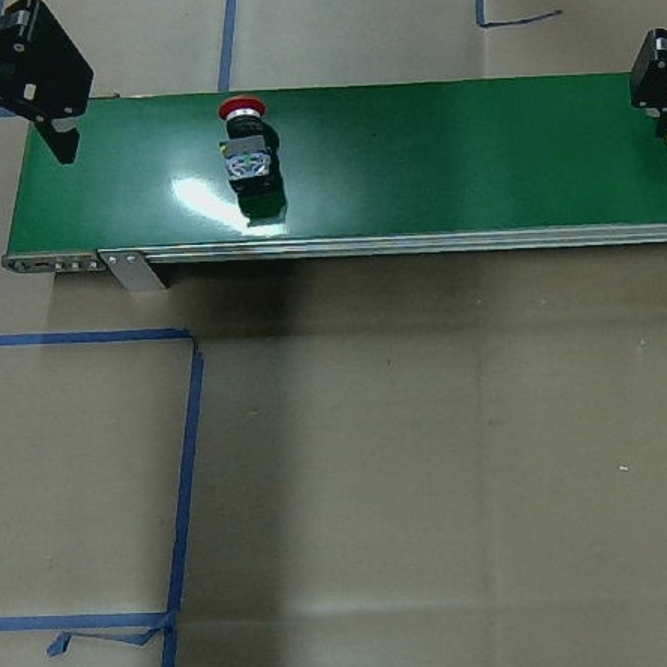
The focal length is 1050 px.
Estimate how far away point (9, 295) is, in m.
0.917
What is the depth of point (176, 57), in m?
1.028
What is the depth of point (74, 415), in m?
0.871
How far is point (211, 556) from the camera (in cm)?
81.6
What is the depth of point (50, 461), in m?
0.857
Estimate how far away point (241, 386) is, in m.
0.870
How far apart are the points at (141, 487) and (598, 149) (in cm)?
46.2
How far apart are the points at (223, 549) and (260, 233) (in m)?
0.253
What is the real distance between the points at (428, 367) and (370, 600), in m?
0.194
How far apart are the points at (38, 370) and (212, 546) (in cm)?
22.7
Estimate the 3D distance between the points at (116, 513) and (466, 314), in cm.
32.5
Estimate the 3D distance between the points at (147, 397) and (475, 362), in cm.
27.4
